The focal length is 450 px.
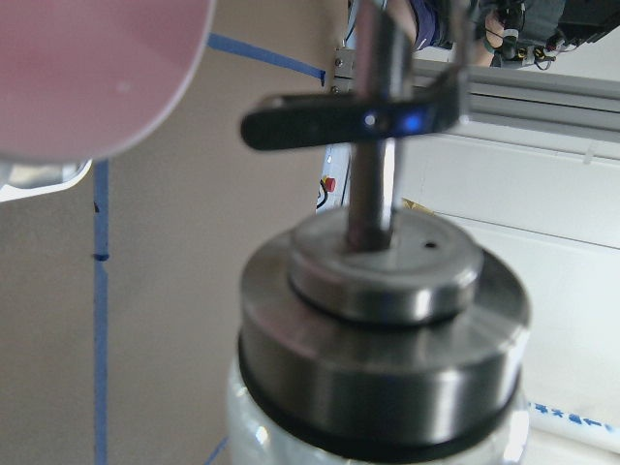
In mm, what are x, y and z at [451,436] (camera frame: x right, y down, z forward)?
(42, 61, 134)

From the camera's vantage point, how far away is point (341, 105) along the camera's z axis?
0.416ft

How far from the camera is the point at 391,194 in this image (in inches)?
5.76

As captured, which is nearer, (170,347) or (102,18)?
(102,18)

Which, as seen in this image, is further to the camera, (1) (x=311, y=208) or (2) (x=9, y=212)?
(1) (x=311, y=208)

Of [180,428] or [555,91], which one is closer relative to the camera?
[180,428]

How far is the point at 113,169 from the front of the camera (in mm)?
243

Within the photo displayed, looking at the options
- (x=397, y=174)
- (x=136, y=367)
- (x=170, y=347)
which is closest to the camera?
(x=397, y=174)

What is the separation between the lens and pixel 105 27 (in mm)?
90

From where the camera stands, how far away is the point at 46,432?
237 millimetres

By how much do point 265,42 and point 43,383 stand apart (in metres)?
0.299

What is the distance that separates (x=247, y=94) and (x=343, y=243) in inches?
9.84

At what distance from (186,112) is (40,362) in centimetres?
16.9

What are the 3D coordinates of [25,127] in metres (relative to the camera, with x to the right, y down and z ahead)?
(-0.048, -0.017, 0.075)

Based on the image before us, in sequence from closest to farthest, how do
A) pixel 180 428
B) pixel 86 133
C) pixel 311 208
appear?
pixel 86 133 → pixel 180 428 → pixel 311 208

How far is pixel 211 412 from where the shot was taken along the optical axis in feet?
1.440

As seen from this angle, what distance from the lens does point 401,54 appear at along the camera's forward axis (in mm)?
128

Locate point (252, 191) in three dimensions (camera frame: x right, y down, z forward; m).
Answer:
(-0.055, -0.037, 0.418)

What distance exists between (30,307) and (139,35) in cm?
17.2

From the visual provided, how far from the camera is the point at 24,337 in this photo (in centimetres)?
21.2

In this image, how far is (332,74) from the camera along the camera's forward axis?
0.548 m

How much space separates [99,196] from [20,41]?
161mm

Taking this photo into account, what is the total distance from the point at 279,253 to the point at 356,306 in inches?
1.96
